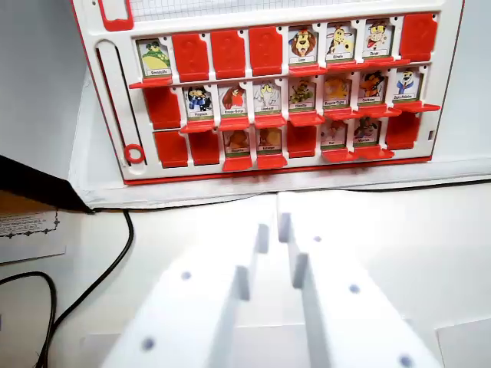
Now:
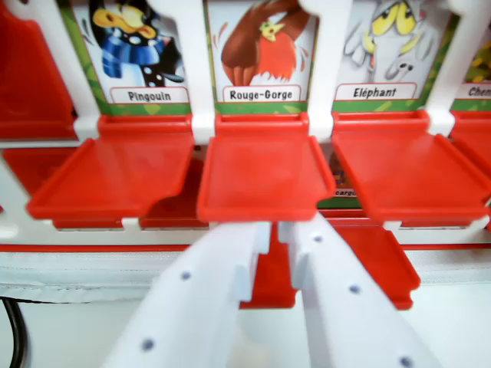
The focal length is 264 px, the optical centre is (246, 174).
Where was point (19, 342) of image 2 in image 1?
[133, 230]
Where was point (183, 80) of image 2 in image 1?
[211, 108]
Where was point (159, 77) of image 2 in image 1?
[204, 108]
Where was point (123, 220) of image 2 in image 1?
[188, 160]
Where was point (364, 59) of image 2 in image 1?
[261, 99]
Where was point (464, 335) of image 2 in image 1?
[338, 214]
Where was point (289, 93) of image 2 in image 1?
[242, 110]
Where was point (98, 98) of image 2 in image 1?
[187, 115]
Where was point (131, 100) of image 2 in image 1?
[195, 115]
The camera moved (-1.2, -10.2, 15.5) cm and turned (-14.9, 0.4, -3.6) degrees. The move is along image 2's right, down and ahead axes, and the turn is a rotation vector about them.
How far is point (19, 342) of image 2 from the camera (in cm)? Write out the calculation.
Same point in image 1: (133, 230)
Lens distortion: small
With the camera's turn undone = (133, 230) rotated by (14.9, -0.4, 3.6) degrees = (132, 153)
Shift in y = 153 - 342 = -189 px
Pixels from centre = 153 - 174 = -21 px
Depth = (focal length * move down - pixels from centre * move ahead) / shift = (264 * (-10.2) - (-21) * 15.5) / (-189) = (-2692.8 - (-325.5)) / (-189) = -2367.3 / (-189) = 12.5 cm
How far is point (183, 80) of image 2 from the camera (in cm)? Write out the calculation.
Same point in image 1: (211, 108)
Lens distortion: small
With the camera's turn undone = (211, 108) rotated by (14.9, -0.4, 3.6) degrees = (212, 25)
Shift in y = 25 - 80 = -55 px
Pixels from centre = 25 - 174 = -149 px
Depth = (focal length * move down - pixels from centre * move ahead) / shift = (264 * (-10.2) - (-149) * 15.5) / (-55) = (-2692.8 - (-2309.5)) / (-55) = -383.3 / (-55) = 7.0 cm
